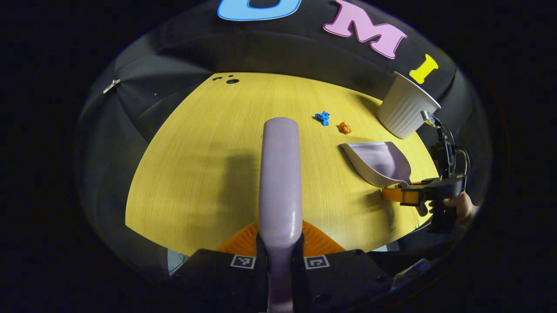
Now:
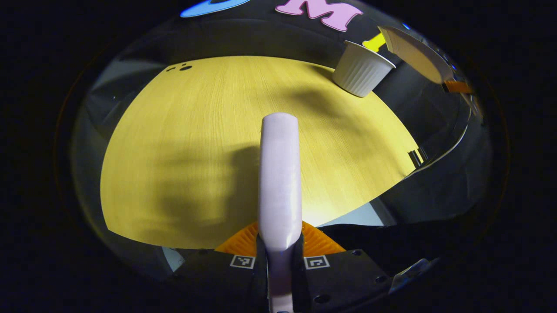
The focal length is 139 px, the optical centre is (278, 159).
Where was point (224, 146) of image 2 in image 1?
hidden
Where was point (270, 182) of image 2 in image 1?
moved
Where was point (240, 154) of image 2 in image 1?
hidden
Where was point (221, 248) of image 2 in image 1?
on the gripper
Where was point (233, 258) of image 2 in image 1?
on the gripper
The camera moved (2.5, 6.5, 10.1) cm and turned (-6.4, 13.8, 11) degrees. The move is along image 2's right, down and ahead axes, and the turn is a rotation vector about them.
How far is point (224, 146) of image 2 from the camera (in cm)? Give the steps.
In image 1: hidden, so can't triangulate
Estimated depth ≈ 22.2 cm
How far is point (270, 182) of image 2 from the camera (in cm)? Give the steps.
In image 1: it moved, so can't triangulate
Estimated depth ≈ 11.3 cm
